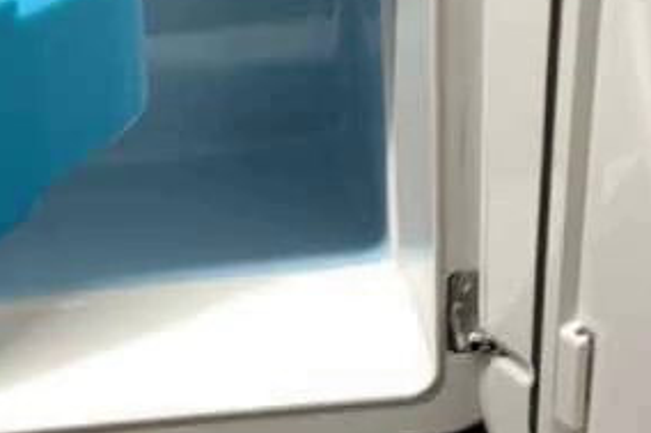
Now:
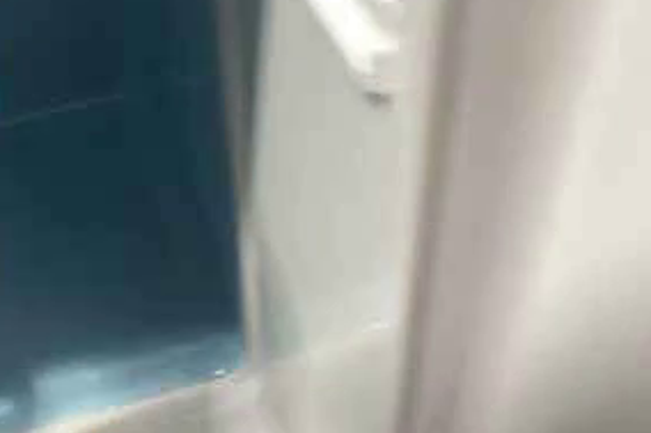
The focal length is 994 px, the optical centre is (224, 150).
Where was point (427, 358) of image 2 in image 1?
[450, 114]
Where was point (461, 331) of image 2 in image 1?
[464, 97]
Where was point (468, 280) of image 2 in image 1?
[463, 61]
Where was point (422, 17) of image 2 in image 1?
out of view
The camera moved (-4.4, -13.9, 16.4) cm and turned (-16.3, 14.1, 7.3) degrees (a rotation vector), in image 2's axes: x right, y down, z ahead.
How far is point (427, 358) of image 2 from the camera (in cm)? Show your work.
Same point in image 1: (450, 114)
Lens distortion: small
Corrected for the turn = (450, 114) rotated by (16.3, -14.1, -7.3) degrees = (181, -190)
Parallax in y = -190 − 358 = -548 px
Pixels from centre = -190 − 150 = -340 px
Depth = (focal length × move down − pixels from centre × move ahead) / parallax = (994 × (-13.9) − (-340) × 16.4) / (-548) = (-13816.6 − (-5576)) / (-548) = -8240.6 / (-548) = 15.0 cm
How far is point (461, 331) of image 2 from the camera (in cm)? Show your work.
Same point in image 1: (464, 97)
Lens distortion: small
Corrected for the turn = (464, 97) rotated by (16.3, -14.1, -7.3) degrees = (193, -210)
Parallax in y = -210 − 331 = -541 px
Pixels from centre = -210 − 150 = -360 px
Depth = (focal length × move down − pixels from centre × move ahead) / parallax = (994 × (-13.9) − (-360) × 16.4) / (-541) = (-13816.6 − (-5904)) / (-541) = -7912.6 / (-541) = 14.6 cm
